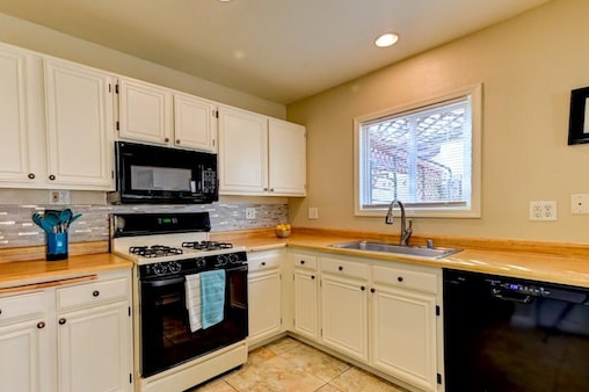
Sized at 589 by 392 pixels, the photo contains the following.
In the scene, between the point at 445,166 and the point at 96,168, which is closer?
the point at 96,168

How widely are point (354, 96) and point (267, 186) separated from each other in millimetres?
1200

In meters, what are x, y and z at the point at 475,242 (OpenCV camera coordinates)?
(1.29, 0.35, 2.26)

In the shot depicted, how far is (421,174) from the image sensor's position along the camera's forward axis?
104 inches

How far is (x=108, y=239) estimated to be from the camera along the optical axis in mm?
2166

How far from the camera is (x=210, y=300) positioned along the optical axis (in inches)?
79.2

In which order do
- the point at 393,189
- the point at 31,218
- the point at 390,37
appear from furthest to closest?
the point at 393,189, the point at 390,37, the point at 31,218

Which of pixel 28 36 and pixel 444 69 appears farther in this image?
pixel 444 69

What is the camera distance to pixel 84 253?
2.04m

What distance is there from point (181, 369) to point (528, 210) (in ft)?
8.13

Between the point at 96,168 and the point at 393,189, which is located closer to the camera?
the point at 96,168

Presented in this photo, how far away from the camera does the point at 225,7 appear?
6.28 feet

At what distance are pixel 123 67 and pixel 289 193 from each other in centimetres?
184

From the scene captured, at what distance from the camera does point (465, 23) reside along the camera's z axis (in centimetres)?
221

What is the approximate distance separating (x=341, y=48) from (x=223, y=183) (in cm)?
144

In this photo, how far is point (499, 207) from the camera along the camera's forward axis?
2192mm

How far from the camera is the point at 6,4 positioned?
1792 mm

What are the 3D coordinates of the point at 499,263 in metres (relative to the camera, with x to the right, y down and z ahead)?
(1.11, 0.38, 1.72)

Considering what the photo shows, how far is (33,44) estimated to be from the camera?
198 cm

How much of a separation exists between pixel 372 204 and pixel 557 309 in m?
1.59

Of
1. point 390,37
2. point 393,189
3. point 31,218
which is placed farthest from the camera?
point 393,189

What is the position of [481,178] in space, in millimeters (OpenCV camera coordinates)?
(1321, -119, 2270)

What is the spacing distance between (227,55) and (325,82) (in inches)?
40.6
